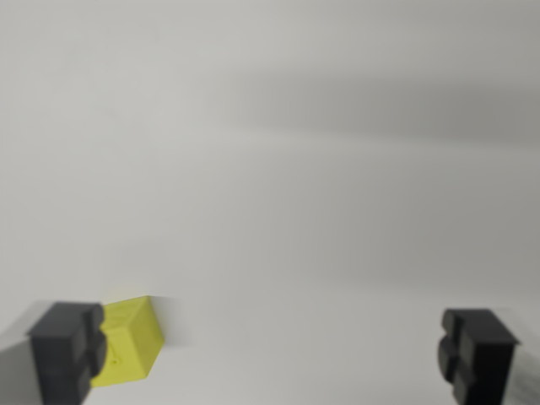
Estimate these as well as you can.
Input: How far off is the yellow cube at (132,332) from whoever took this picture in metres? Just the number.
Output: 0.372
